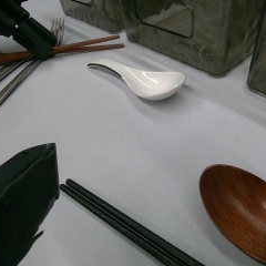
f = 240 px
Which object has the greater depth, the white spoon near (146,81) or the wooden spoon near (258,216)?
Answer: white spoon
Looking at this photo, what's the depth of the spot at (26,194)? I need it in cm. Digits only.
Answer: 6.8
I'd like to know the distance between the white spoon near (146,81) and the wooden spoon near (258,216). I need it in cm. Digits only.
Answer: 14.7
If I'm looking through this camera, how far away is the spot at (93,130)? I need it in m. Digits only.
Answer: 0.209
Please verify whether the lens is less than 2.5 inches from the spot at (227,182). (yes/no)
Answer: no
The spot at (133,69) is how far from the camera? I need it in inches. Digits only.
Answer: 9.5
